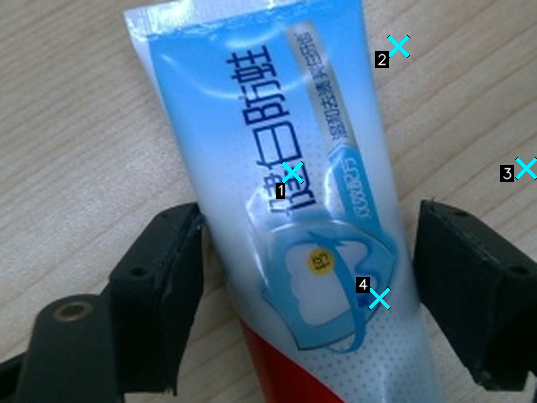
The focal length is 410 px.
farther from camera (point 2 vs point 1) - Point 2.
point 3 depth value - 11 cm.
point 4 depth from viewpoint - 9 cm.
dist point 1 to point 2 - 5 cm.
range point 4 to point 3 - 6 cm.
